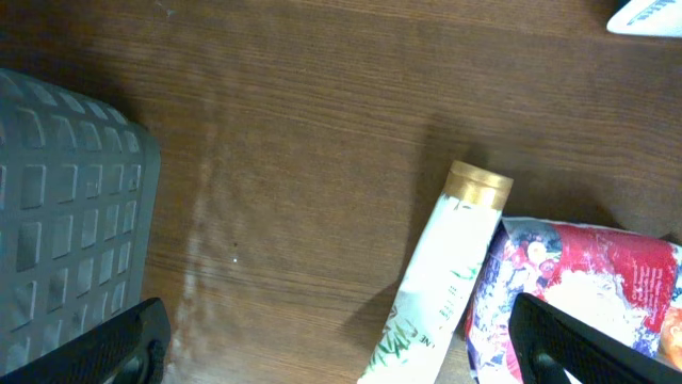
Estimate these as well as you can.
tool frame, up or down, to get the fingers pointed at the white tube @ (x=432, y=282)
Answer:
down
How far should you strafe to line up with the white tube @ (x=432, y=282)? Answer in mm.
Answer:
74 to the right
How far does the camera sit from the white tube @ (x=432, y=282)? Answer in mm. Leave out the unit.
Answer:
281
